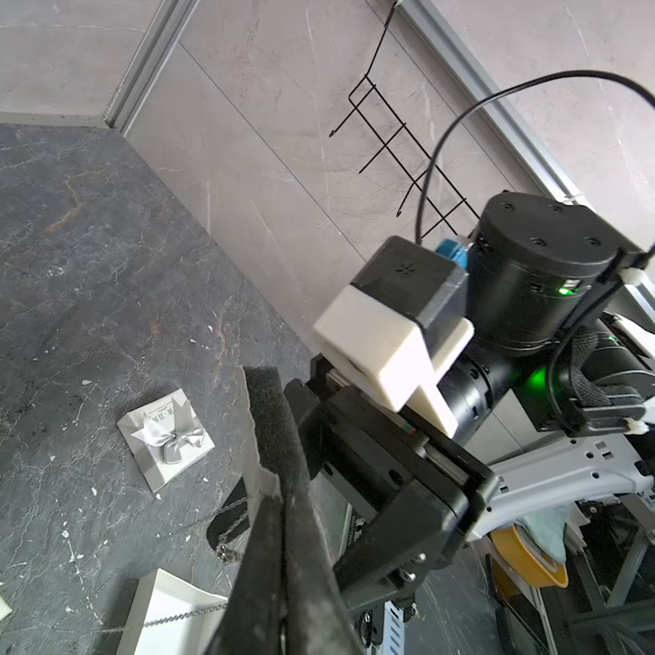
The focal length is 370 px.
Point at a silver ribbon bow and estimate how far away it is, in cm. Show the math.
Location: (185, 433)
Edge pixels: (148, 445), (197, 420)
Size in pixels = sqrt((197 - 148)**2 + (445 - 420)**2) = 55 px
True size ~ 5.8 cm
Distance = focal length * true size / size in pixels = 370 * 5.8 / 55 = 39.0 cm
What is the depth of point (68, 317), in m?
0.406
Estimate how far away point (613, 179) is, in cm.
54.1
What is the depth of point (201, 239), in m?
0.685
